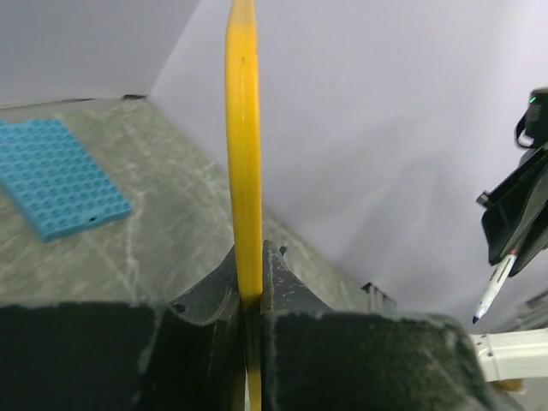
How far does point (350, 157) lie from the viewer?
2.392 feet

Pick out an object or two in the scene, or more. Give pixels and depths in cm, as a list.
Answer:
- blue studded plate (60, 175): 45.0 cm

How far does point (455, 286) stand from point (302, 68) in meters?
0.612

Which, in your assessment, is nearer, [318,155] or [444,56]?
[444,56]

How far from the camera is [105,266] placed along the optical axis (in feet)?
1.385

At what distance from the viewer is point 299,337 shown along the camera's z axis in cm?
3.2

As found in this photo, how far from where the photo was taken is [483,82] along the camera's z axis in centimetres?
61.0

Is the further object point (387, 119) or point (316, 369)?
point (387, 119)

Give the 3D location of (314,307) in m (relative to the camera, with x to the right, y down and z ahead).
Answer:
(0.009, 0.023, 0.076)

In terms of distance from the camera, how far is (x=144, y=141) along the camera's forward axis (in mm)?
657

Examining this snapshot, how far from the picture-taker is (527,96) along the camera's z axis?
602 mm

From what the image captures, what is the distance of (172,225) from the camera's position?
0.548 metres

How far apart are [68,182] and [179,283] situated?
203mm

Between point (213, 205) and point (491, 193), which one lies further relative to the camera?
point (213, 205)

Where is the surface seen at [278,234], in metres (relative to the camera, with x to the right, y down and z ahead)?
(0.013, 0.058, 0.738)

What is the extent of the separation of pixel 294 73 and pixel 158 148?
0.317 metres

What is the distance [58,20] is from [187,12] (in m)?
0.284

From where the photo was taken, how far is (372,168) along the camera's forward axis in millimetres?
727
